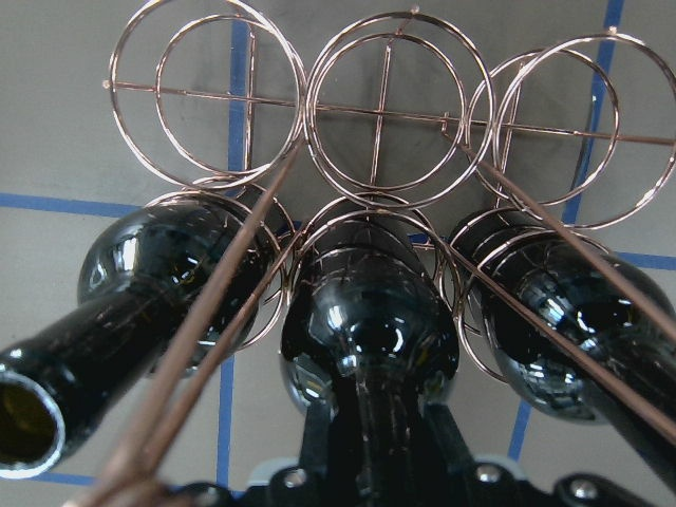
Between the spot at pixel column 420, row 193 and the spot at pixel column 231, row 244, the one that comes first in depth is the spot at pixel column 231, row 244.
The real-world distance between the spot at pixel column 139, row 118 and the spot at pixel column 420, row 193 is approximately 19.9 centimeters.
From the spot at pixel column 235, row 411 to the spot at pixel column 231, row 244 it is 24.3 centimeters.
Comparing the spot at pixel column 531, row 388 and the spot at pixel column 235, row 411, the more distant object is the spot at pixel column 235, row 411.
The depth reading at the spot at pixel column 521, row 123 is 32.9 centimeters.
